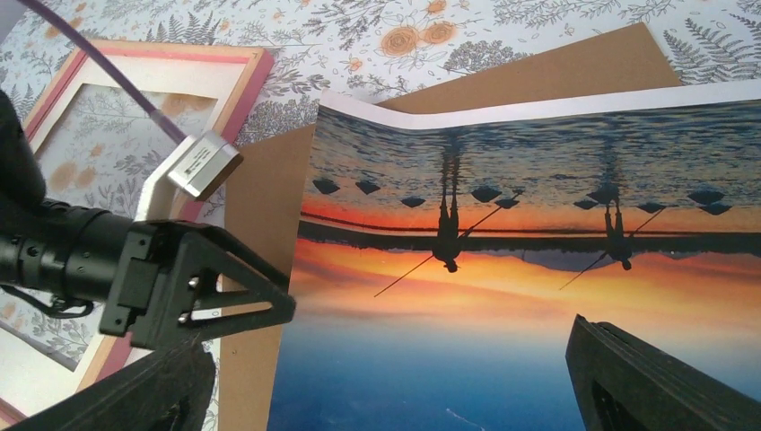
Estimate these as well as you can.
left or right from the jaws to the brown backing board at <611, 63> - right
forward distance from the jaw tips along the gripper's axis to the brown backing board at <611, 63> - 27.7 centimetres
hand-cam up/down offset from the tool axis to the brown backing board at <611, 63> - up: 5.2 centimetres
